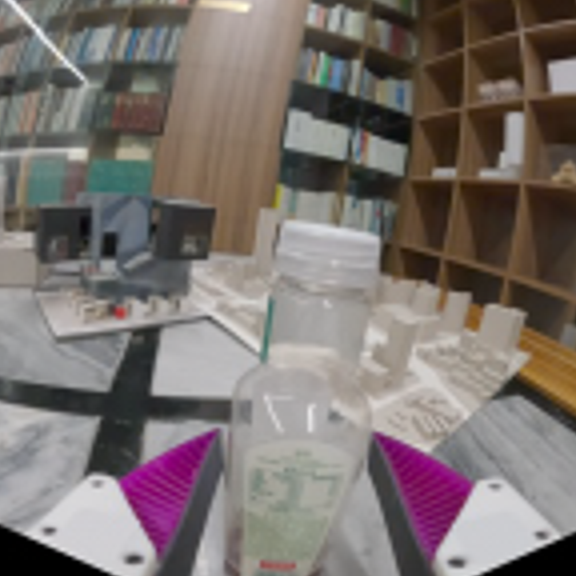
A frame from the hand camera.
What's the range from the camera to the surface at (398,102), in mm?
approx. 2252 millimeters
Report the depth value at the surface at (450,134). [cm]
approx. 231.0 centimeters
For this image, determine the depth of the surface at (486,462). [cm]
approx. 29.4 centimeters
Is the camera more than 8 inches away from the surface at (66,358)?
yes
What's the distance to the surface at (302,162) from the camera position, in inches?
approx. 91.8 inches
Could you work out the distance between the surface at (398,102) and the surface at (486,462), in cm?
approx. 258.6 centimeters
